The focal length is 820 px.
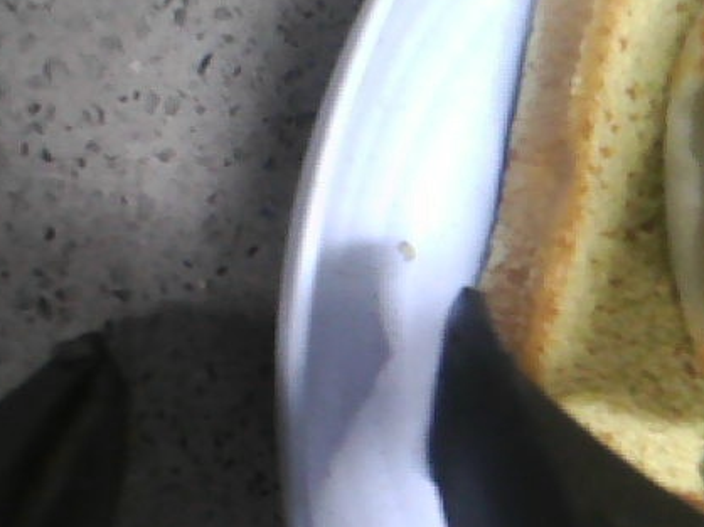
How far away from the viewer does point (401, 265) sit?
0.467 feet

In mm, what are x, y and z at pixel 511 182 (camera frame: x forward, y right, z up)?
(150, 28, 15)

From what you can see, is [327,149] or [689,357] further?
[689,357]

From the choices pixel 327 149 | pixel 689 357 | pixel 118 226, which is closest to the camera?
pixel 327 149

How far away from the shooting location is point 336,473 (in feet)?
0.448

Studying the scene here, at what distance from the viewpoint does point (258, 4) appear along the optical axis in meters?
0.137

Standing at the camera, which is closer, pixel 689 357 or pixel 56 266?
pixel 56 266

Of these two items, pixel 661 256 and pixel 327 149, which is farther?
pixel 661 256

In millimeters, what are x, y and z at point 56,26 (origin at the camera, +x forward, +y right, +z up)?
(120, -44, 36)

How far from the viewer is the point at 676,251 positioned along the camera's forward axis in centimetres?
14.7

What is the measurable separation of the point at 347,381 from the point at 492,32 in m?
0.068

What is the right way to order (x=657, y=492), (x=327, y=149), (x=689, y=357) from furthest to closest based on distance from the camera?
(x=689, y=357), (x=327, y=149), (x=657, y=492)

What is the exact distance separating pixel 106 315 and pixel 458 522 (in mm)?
61

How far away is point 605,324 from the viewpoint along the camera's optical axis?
146 millimetres

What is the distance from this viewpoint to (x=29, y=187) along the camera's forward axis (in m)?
0.120

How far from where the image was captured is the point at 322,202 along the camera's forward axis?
0.110 m

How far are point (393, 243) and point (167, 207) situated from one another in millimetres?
38

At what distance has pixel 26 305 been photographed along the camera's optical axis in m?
0.122

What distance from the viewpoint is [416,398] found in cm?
14.7

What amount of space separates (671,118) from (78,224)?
0.335ft

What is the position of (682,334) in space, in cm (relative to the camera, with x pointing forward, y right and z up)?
(15.1, 5.8, -1.2)

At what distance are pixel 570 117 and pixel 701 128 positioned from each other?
0.072 ft
